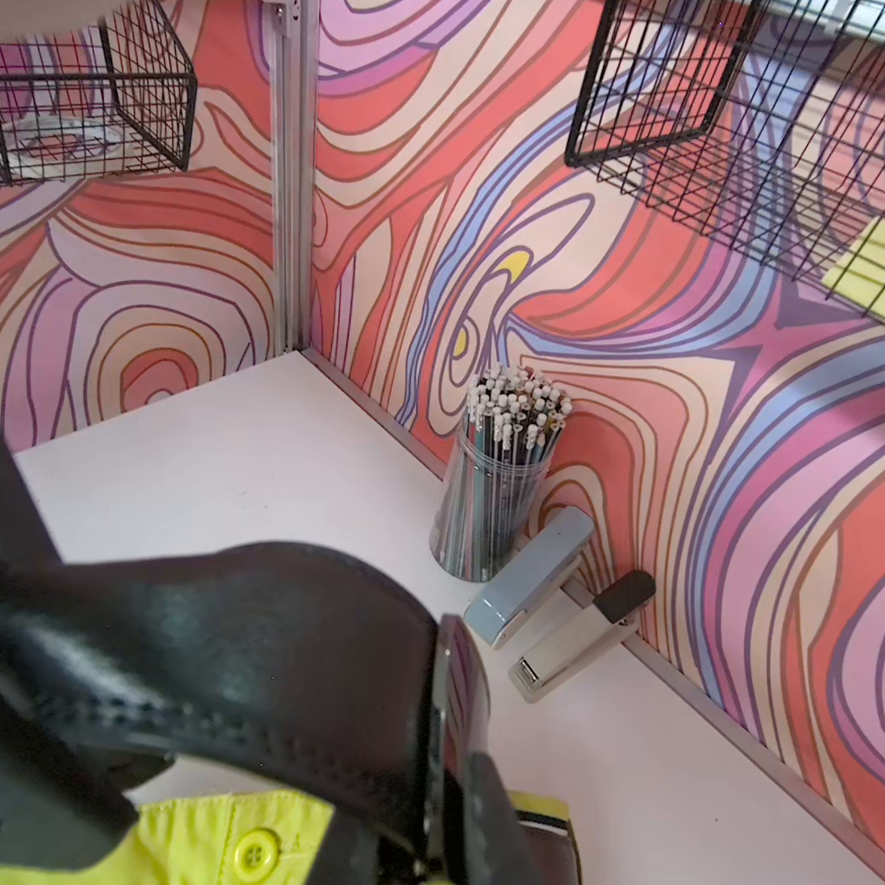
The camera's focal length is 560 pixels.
**distance from camera to the grey stapler near x=540, y=567? Give it in mm.**
510 mm

**Does the grey stapler near x=540, y=567 lie on the left-hand or right-hand side of the gripper?**
right

